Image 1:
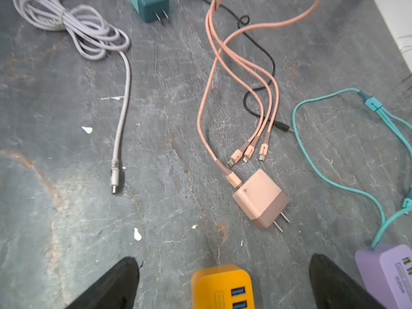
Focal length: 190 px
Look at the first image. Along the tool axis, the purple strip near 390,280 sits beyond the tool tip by 5.4 cm.
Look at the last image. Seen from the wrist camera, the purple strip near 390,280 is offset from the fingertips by 17.2 cm to the right.
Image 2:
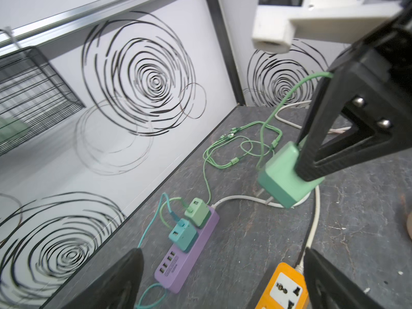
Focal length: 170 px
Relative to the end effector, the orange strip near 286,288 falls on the right.
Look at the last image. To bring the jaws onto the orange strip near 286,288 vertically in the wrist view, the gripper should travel 17.7 cm down.
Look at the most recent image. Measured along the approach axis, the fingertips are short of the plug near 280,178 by 7.0 cm.
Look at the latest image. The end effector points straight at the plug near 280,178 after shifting 5.4 cm to the right and 0.1 cm up.
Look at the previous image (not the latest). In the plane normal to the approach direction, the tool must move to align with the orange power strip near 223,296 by 0.1 cm to the right and 7.5 cm down.
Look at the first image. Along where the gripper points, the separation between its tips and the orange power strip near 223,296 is 2.7 cm.
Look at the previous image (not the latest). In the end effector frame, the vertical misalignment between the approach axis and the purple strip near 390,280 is 10.4 cm down.
